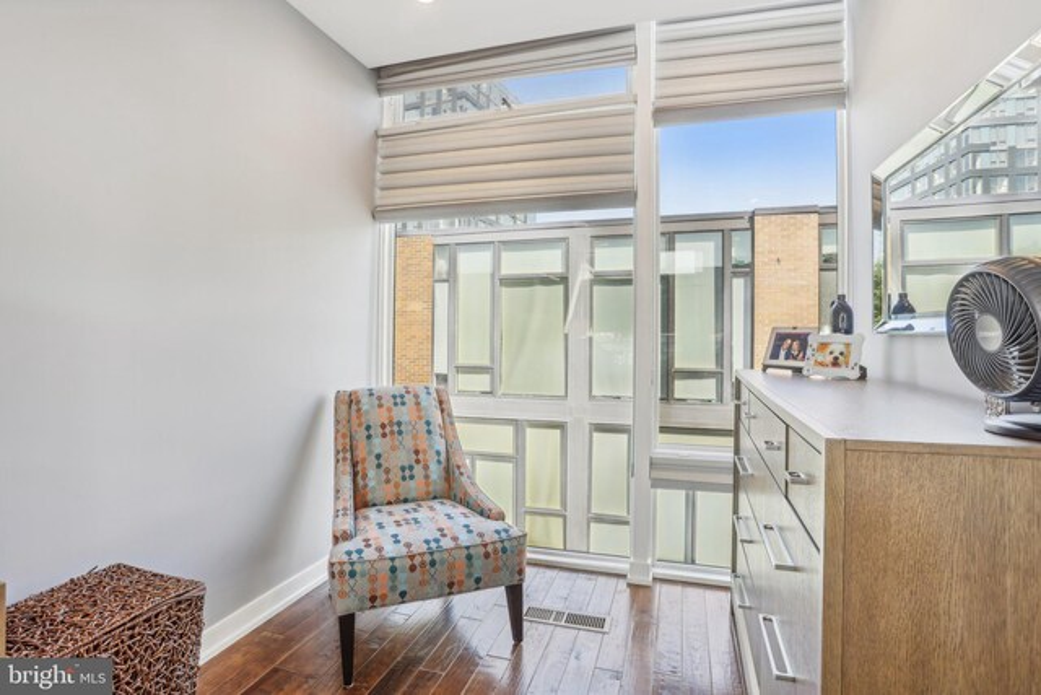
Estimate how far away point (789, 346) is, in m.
2.07
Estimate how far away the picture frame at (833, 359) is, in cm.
182.3
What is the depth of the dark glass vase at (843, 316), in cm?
201.6
